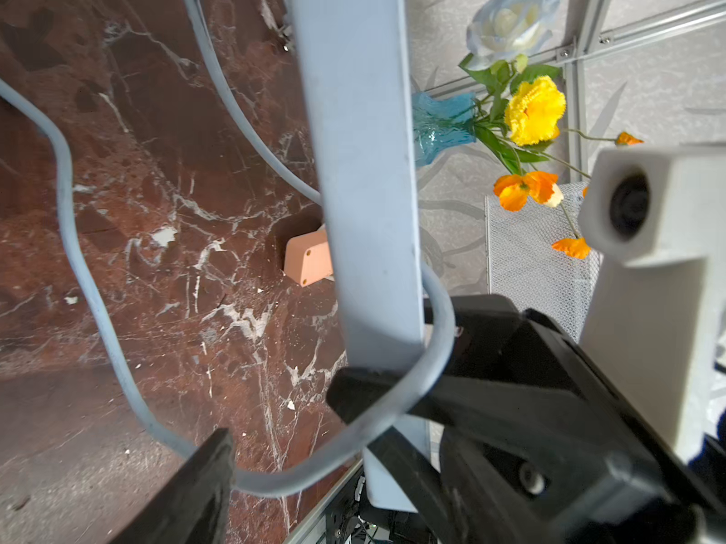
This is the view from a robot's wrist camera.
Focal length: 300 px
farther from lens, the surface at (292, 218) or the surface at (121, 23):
The surface at (292, 218).
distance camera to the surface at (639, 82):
65 cm.
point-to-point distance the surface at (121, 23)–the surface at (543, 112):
46 cm.
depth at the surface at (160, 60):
24 cm.
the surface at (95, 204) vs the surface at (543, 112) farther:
The surface at (543, 112).
